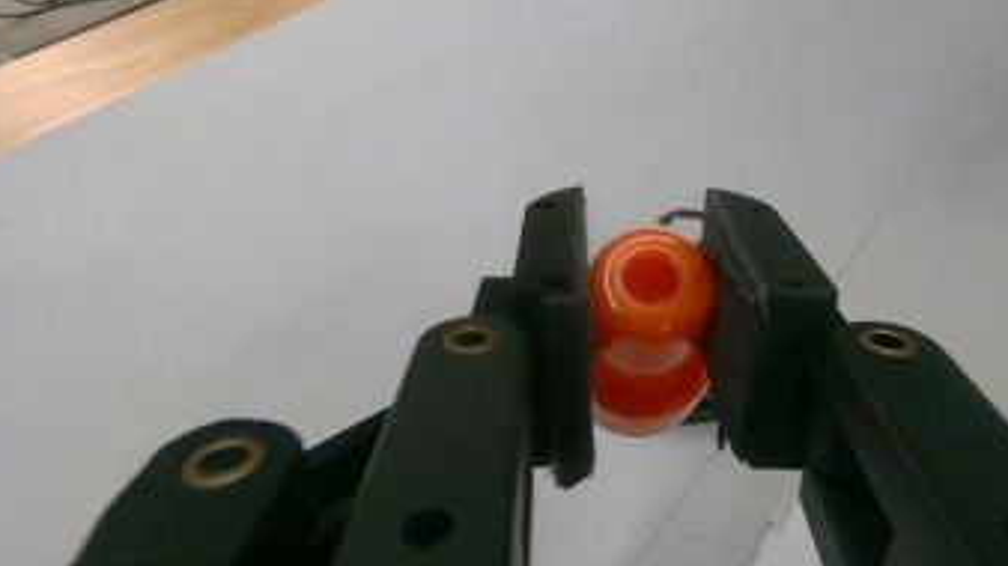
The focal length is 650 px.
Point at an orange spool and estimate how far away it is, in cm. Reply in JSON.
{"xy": [648, 269], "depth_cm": 10.6}
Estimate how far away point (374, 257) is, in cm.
24.1
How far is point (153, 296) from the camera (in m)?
0.224
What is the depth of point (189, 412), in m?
0.200
